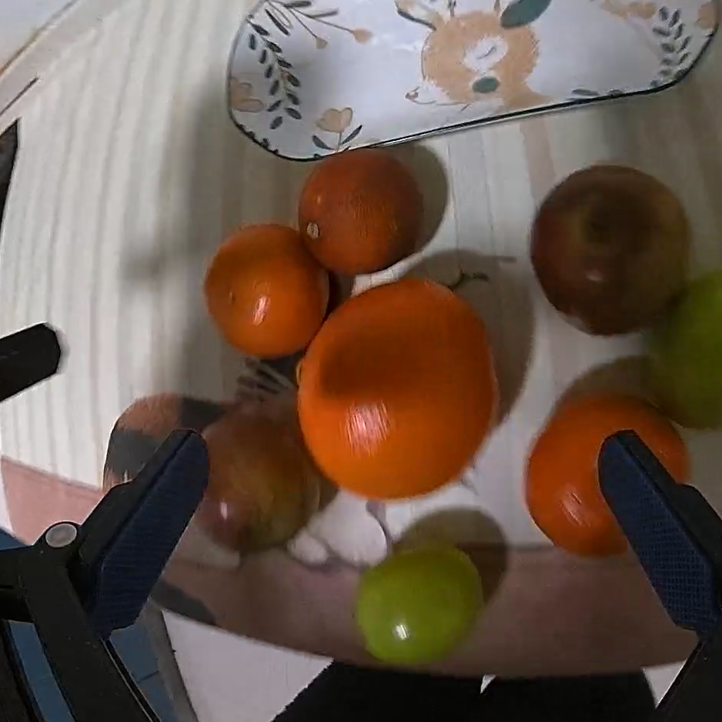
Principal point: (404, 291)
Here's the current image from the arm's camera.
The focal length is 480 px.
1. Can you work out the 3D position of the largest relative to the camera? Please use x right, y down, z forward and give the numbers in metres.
[-0.002, 0.028, 0.152]
